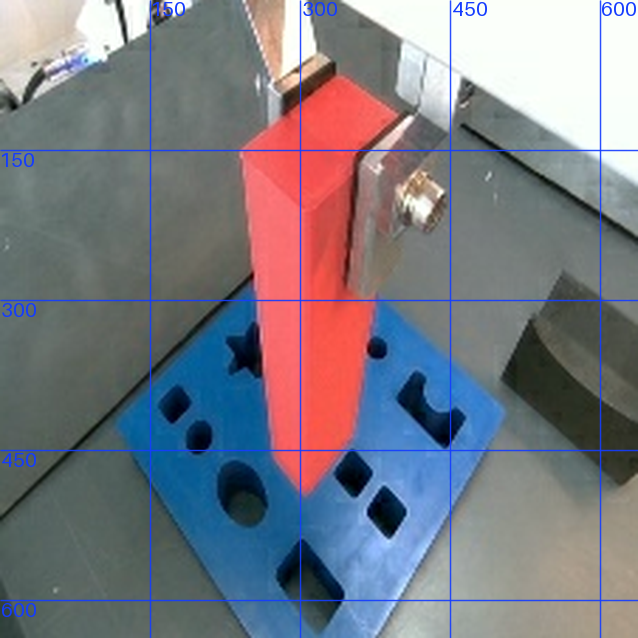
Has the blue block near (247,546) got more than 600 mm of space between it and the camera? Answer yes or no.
no

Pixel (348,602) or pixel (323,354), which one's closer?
pixel (323,354)

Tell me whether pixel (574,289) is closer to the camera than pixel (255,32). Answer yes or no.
no

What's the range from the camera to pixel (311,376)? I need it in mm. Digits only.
163

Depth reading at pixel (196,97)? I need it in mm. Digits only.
445

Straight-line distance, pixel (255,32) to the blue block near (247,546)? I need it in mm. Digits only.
269

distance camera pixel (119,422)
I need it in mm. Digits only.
358

